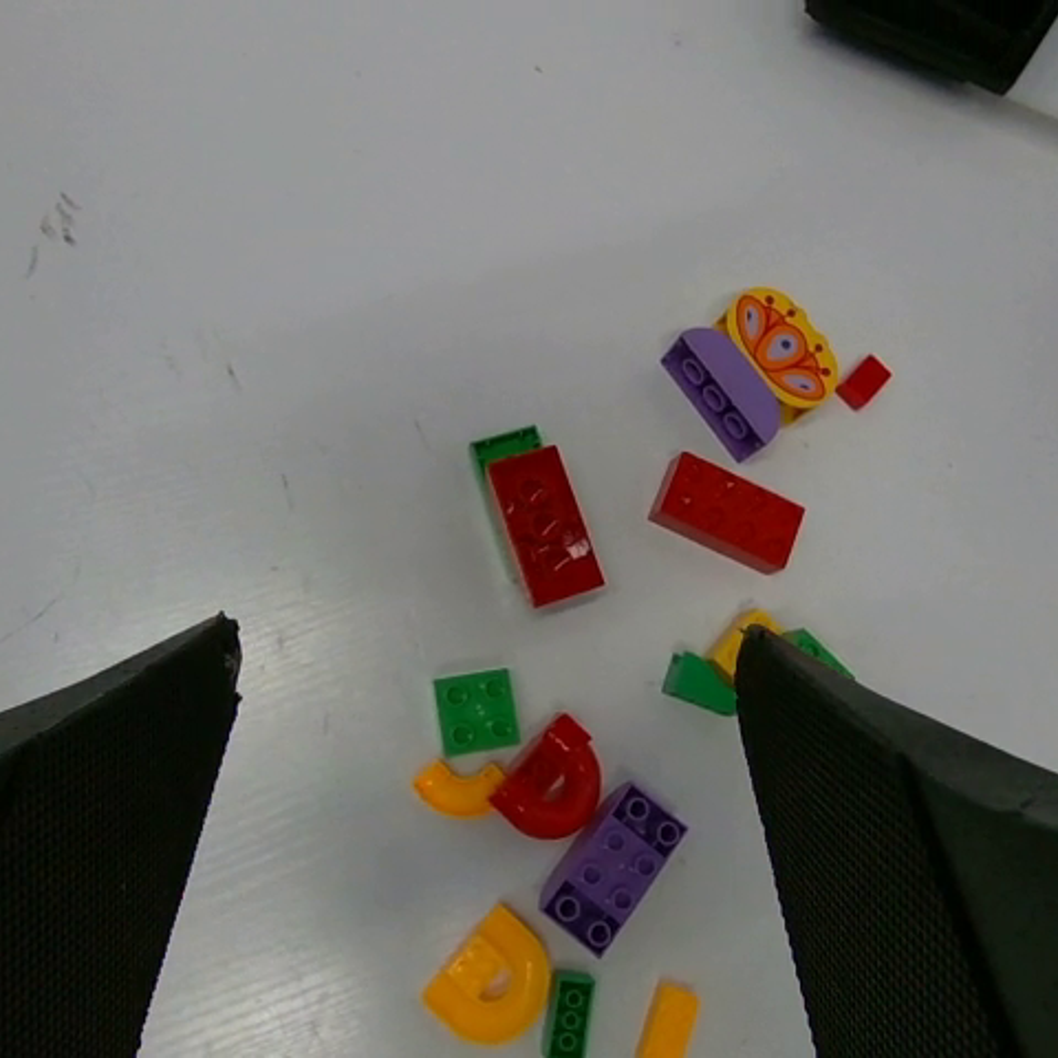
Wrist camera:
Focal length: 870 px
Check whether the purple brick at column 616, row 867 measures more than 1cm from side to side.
yes
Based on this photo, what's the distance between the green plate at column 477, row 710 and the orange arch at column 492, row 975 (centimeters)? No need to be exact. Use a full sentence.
The real-world distance between the green plate at column 477, row 710 and the orange arch at column 492, row 975 is approximately 11cm.
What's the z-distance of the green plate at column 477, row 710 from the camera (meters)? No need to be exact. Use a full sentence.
Along the camera's viewing axis, the green plate at column 477, row 710 is 0.36m out.
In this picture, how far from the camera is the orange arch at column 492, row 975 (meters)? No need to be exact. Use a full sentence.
The orange arch at column 492, row 975 has a depth from the camera of 0.35m.
